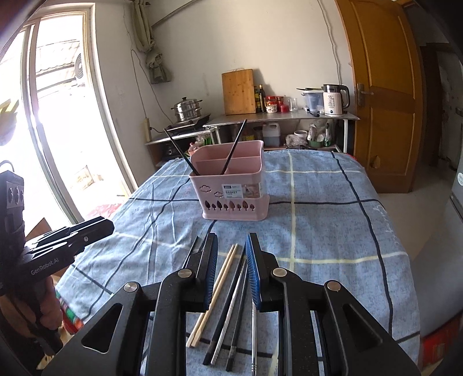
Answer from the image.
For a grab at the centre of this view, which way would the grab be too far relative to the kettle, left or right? left
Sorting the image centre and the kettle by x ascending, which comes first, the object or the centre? the centre
